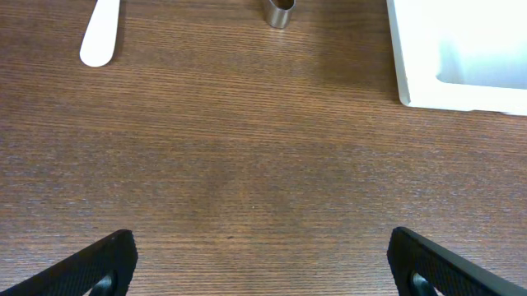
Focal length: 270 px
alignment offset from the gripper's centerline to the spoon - Left 120 millimetres and up 55 millimetres
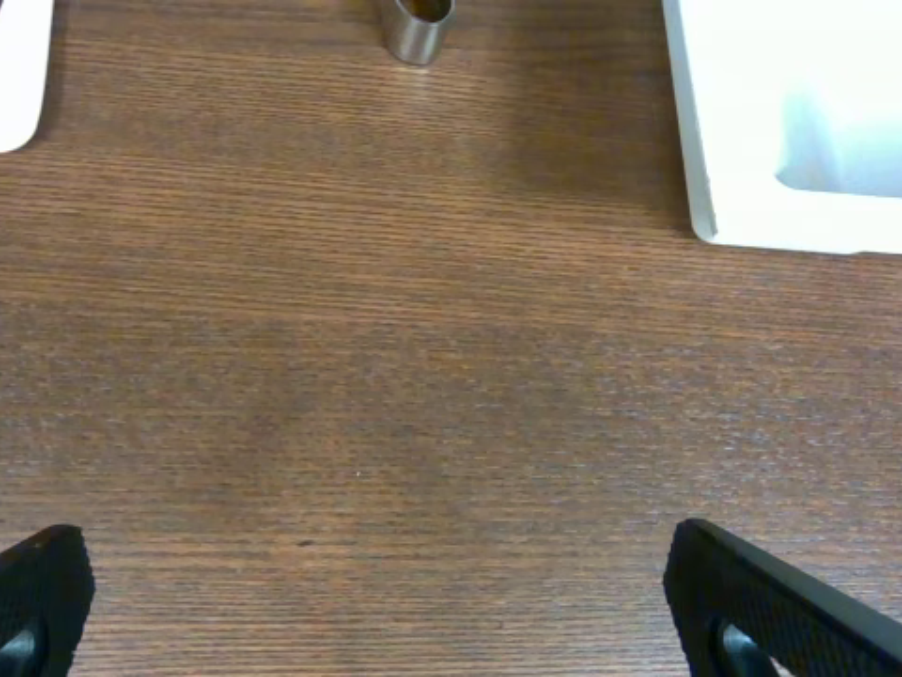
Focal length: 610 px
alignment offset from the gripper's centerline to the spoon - Left 120 millimetres and up 55 millimetres
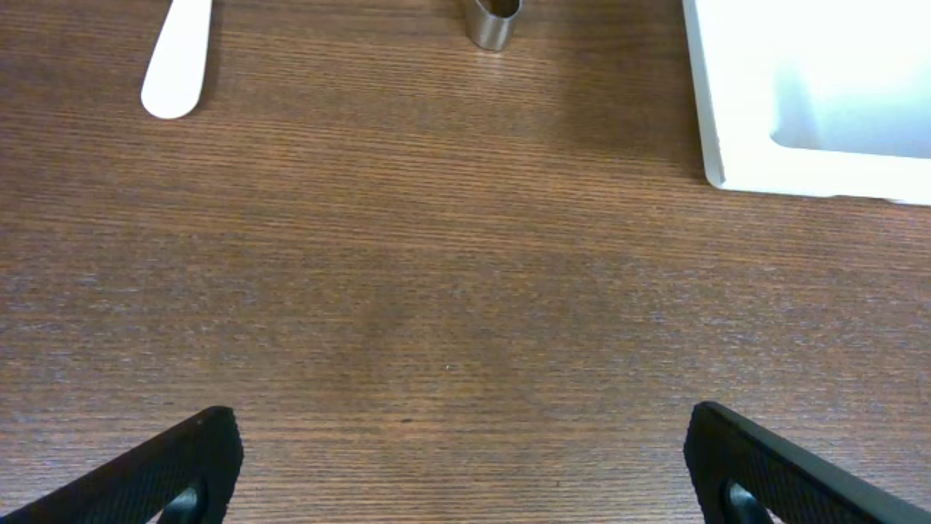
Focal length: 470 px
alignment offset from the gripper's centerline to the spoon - Left 120 millimetres and up 54 millimetres
